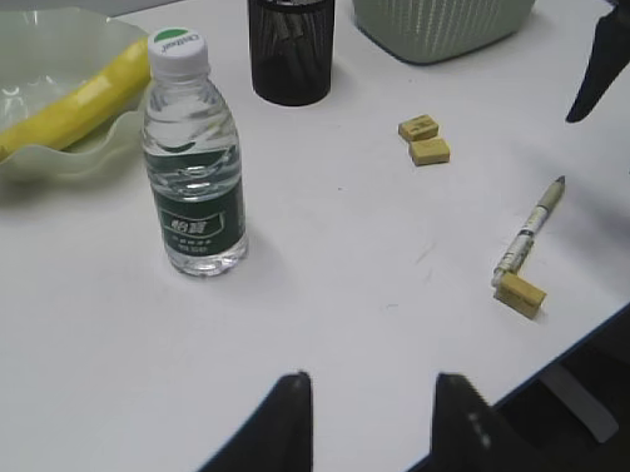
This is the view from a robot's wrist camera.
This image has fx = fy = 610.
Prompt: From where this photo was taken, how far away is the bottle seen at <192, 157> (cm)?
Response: Approx. 35.8 cm.

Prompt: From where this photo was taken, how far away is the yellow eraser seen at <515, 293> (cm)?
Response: Approx. 43.5 cm.

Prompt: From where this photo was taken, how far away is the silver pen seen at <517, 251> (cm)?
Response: Approx. 47.2 cm.

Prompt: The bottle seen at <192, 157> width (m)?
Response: Approx. 0.054 m.

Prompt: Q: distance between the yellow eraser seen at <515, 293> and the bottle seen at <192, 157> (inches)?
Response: Approx. 9.3 in.

